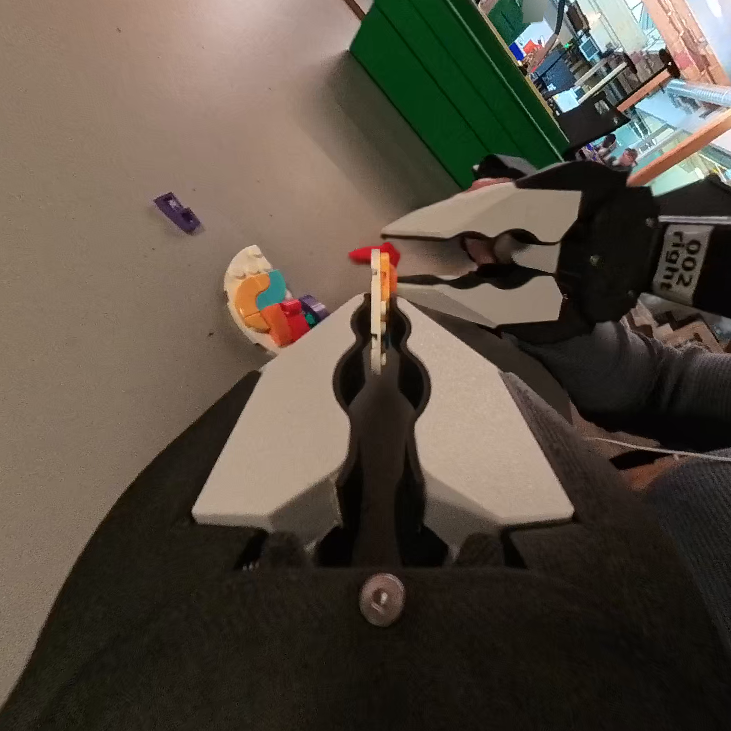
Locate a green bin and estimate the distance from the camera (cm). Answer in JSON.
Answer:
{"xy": [445, 77], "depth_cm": 37.0}

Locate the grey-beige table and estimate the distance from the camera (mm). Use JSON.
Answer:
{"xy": [77, 77], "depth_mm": 157}

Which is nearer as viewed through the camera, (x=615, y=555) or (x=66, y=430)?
(x=615, y=555)

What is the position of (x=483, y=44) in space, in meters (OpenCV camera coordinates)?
(0.163, -0.442, 0.485)

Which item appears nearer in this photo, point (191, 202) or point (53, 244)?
point (53, 244)

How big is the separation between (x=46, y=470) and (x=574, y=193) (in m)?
0.225

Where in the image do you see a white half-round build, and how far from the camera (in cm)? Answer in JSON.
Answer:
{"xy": [261, 300], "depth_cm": 16.3}

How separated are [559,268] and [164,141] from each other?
8.26 inches

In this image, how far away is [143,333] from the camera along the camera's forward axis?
0.438 ft

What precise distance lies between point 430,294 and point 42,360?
13.9 centimetres

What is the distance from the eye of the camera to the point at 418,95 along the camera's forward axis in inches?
15.43

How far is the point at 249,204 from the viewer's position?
0.634ft

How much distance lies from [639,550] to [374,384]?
144mm

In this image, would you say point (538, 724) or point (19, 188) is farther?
point (19, 188)

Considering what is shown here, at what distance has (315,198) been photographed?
233 millimetres

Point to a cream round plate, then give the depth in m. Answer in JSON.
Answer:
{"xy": [379, 315], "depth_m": 0.129}

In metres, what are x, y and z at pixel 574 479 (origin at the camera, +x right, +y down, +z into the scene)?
(0.038, 0.020, 0.070)

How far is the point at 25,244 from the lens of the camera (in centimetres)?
12.1

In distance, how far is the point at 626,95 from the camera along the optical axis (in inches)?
153.00

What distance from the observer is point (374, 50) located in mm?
382

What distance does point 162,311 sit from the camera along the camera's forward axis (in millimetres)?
141
